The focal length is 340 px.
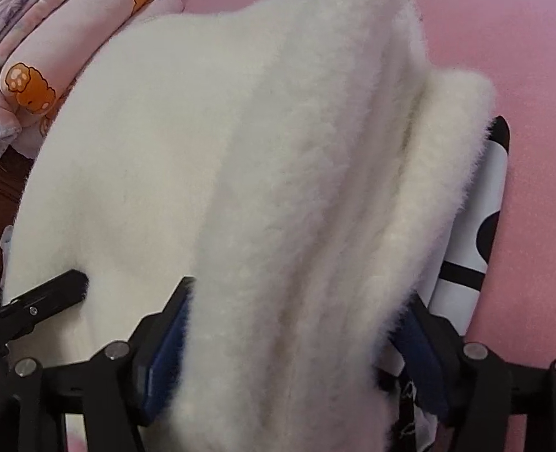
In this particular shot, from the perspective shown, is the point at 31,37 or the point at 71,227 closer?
the point at 71,227

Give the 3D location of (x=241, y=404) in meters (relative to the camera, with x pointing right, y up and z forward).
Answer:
(-0.009, -0.043, 0.073)

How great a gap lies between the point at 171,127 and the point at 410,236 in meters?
0.13

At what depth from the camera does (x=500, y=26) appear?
0.681 feet

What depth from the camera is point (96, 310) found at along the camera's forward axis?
0.508ft

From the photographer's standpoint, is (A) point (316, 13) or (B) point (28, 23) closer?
(A) point (316, 13)

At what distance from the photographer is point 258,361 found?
0.07 meters

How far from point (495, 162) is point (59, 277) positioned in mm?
234

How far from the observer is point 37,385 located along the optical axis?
6.1 cm

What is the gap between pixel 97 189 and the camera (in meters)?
0.17

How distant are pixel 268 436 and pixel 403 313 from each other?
0.168ft

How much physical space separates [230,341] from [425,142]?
77mm

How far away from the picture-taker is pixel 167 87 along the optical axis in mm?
180

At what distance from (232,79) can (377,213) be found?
11.7cm

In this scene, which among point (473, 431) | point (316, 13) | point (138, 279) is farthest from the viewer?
point (138, 279)

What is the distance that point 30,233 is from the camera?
7.05 inches

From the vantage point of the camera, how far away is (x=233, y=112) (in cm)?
15.3

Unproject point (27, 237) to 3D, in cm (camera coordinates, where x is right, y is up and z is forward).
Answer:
(-16.7, -1.2, 18.0)

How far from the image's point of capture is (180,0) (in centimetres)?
98.1

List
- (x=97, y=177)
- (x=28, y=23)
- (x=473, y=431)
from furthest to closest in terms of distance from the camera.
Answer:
(x=28, y=23), (x=97, y=177), (x=473, y=431)

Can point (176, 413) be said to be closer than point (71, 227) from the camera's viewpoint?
Yes

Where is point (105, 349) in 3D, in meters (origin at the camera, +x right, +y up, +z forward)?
(-0.045, -0.033, 0.077)

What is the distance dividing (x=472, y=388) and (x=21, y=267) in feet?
0.80
